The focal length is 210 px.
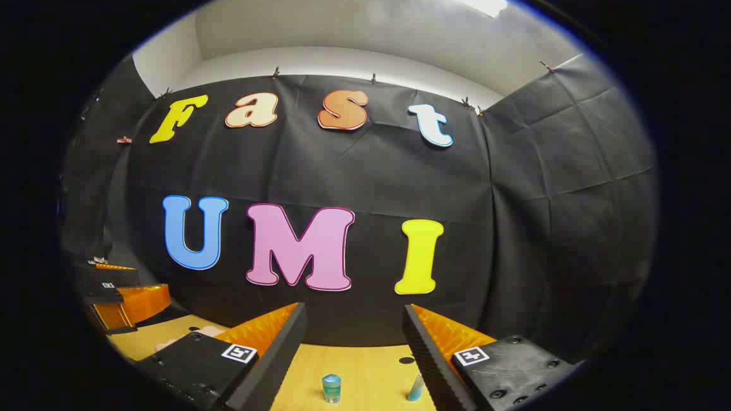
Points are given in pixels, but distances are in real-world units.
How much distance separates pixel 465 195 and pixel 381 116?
1.703 ft

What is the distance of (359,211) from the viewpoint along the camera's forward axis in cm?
67.1

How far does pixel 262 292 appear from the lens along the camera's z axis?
0.573 m

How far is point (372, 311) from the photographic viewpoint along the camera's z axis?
24.58 inches

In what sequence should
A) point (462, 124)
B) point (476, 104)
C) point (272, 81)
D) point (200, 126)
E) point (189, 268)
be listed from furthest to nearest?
1. point (476, 104)
2. point (462, 124)
3. point (272, 81)
4. point (200, 126)
5. point (189, 268)

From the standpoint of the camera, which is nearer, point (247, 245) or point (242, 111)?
point (247, 245)

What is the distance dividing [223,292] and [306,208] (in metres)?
0.492

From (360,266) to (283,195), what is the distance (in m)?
0.372

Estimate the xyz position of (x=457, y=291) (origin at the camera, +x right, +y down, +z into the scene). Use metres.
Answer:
(0.377, 0.384, 0.682)

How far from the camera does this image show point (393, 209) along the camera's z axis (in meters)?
0.697

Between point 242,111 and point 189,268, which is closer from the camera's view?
point 189,268

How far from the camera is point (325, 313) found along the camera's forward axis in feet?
1.972

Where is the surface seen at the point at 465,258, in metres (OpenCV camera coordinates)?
(0.405, 0.235, 0.716)

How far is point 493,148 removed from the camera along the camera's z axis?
865 mm

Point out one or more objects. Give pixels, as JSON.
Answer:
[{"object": "jar", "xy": [331, 388]}]

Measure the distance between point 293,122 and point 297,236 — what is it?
506mm

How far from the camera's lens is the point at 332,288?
60.8 centimetres

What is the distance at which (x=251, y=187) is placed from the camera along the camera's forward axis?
2.036 feet
